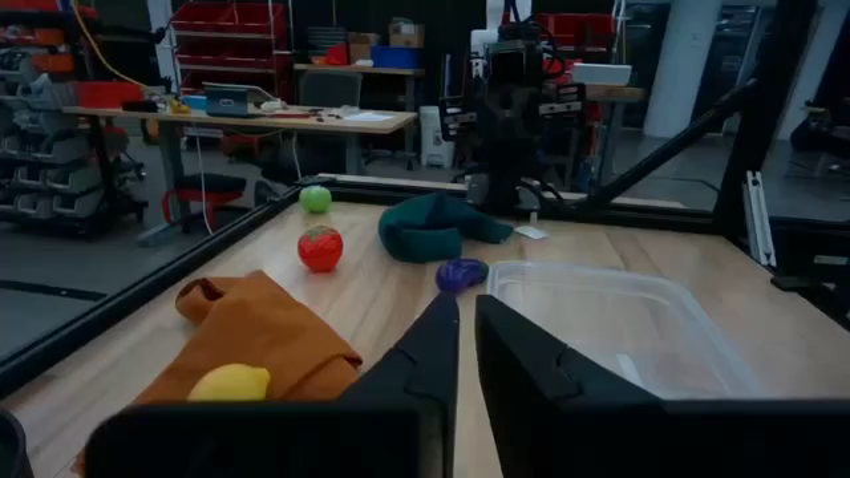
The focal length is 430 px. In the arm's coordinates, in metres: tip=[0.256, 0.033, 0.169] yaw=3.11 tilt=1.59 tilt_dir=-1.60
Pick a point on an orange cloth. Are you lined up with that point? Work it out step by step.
Orange cloth: at (260, 331)
Where the gripper would land if it went straight down: below the image
Offset right in the image: about -0.137 m
Offset up in the image: about 0.208 m
Image right, in the arm's axes = (cos(yaw), sin(yaw)) = (cos(3.11), sin(3.11)) = (-1.000, 0.032)
Image up, in the arm's axes = (-sin(yaw), cos(yaw)) = (-0.032, -1.000)
Move = offset right * image right + offset up * image up = -0.137 * (-1.000, 0.032) + 0.208 * (-0.032, -1.000) = (0.130, -0.212) m
New position = tip + move = (0.256, 0.033) + (0.130, -0.212) = (0.386, -0.179) m
Distance to move = sqrt(0.130^2 + (-0.212)^2) = 0.249 m
Lined up (within 0.02 m)? 0.249 >= 0.02, so no
